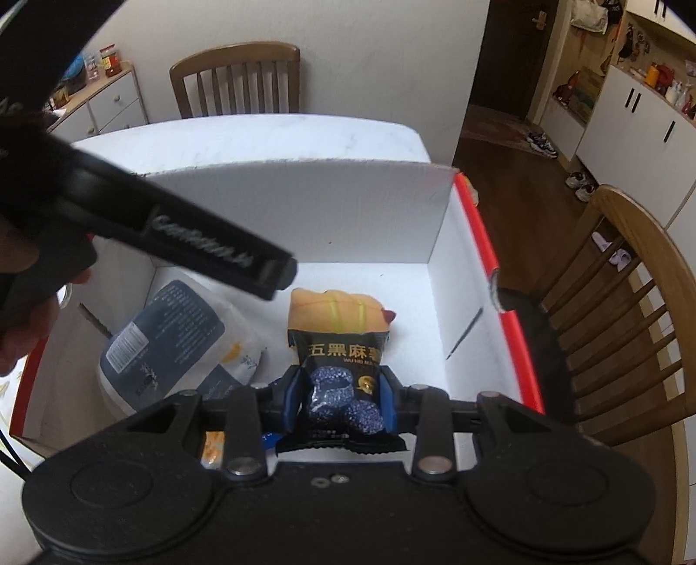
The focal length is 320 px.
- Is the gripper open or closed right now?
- The gripper is partly open, with its jaws on either side of a snack packet.
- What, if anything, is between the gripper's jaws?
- A black snack packet
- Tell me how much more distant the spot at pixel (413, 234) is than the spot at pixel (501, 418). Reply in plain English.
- The spot at pixel (413, 234) is 0.193 meters farther back.
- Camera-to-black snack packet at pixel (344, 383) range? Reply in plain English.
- 0.121 meters or so.
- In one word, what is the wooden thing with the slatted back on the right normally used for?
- Sitting
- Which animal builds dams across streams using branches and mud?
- The beaver
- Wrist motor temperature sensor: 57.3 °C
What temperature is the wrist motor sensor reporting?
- The wrist motor sensor is reporting 57.3 °C.
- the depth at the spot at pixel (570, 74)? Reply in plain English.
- The depth is 1.574 meters.
